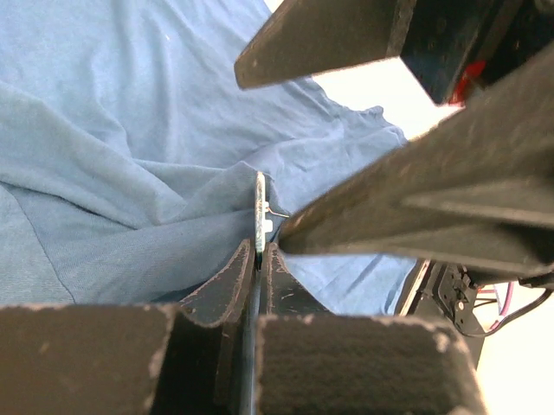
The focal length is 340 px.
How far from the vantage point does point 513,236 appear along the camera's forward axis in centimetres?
10.0

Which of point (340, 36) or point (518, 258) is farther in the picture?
point (340, 36)

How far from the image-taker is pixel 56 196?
187mm

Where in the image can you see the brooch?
(259,213)

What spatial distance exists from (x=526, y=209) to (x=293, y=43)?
0.340 ft

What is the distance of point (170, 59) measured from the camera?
0.292m

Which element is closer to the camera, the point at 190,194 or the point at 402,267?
the point at 190,194

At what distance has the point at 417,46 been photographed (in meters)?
0.144

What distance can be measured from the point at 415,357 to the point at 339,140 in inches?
15.51

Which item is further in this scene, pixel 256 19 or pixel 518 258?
pixel 256 19

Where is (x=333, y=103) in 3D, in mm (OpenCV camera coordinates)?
(73, -134, 424)

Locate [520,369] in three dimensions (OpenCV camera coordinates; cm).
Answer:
(35.6, 23.3, 48.8)

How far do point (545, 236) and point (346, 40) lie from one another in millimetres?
104

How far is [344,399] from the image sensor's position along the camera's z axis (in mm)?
29

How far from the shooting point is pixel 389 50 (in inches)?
6.00

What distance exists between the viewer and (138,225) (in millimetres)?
188

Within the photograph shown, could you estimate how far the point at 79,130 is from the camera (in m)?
0.190

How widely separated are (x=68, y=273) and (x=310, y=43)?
0.153 metres
